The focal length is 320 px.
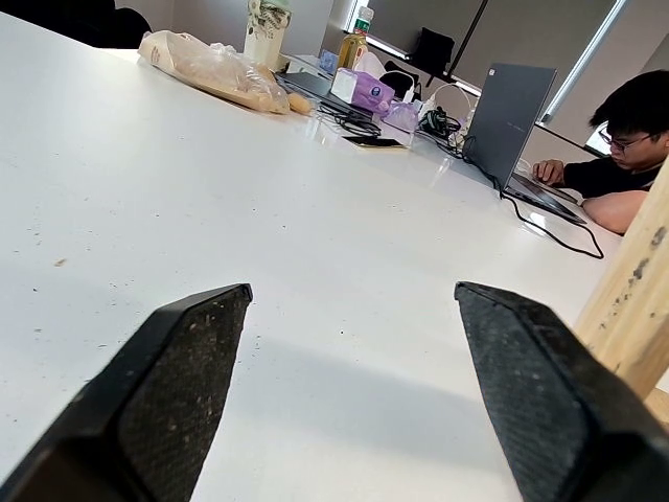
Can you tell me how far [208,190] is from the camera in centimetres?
23.8

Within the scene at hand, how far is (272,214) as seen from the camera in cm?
24.6

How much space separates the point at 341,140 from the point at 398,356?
0.44m

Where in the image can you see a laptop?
(512,116)

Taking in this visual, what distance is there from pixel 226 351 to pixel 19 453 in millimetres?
67

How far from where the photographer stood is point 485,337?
8.0cm

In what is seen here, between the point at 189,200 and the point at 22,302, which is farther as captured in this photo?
the point at 189,200

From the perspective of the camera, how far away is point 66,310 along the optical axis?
4.92 inches

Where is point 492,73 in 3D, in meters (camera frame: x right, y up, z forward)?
(0.394, 0.527, 0.847)

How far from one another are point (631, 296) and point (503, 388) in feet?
0.24

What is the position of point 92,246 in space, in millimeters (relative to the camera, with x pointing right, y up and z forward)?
(-123, 12, 155)

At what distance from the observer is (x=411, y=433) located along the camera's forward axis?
0.14 m

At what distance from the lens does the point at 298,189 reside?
0.992 feet

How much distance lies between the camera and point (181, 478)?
0.06m

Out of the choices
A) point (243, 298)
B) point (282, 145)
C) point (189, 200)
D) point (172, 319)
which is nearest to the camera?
point (172, 319)

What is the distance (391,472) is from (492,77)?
3.294ft

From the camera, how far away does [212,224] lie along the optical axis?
0.21m

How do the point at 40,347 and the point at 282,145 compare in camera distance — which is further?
the point at 282,145
